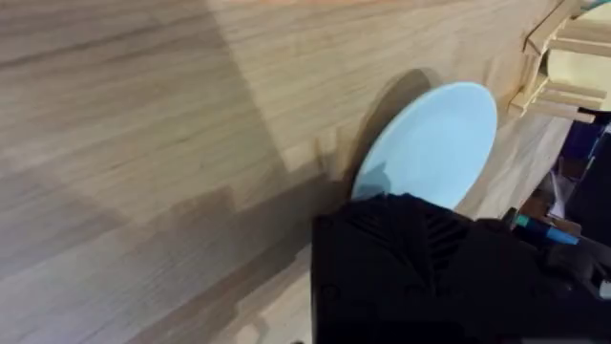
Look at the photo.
**The surface at 340,118 nearer to the lens than the surface at 251,145? Answer yes or no.**
no

**Give me the depth of the surface at 564,25. [inches]**
13.4in from the camera.

**For this image, determine the depth of the surface at 309,200. [inches]**
Estimated at 6.6in.

**What is the distance between the camera and the surface at 337,194, in inches?**
6.9in, roughly.

**Work out whether the surface at 443,83 or the surface at 350,59 is the more distant one.**
Probably the surface at 443,83.

**Measure how far the surface at 350,59 and the surface at 251,145 are from each other. [inches]**
Around 2.4in, point to point.

**I'm wondering how far the surface at 443,83 is from the surface at 309,200. [inches]**
The distance is about 5.1in.

